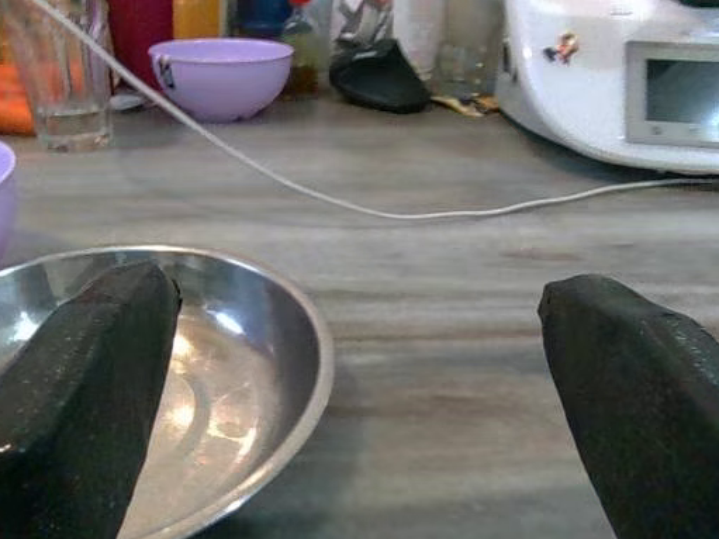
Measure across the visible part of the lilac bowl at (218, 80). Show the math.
Physical size ≈ 12.0 cm
Edge pixels: (158, 80), (286, 80)
Apparent size = 286 − 158 = 128 px
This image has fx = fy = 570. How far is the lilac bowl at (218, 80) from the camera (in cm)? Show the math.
Depth = focal length × physical size ÷ apparent size = 570 × 12.0 ÷ 128 = 53.4 cm
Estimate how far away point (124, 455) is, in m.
0.074
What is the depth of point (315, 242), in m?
0.328
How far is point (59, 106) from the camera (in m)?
0.456
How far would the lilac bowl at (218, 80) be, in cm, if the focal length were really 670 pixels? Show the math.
Depth = focal length × physical size ÷ apparent size = 670 × 12.0 ÷ 128 = 62.8 cm
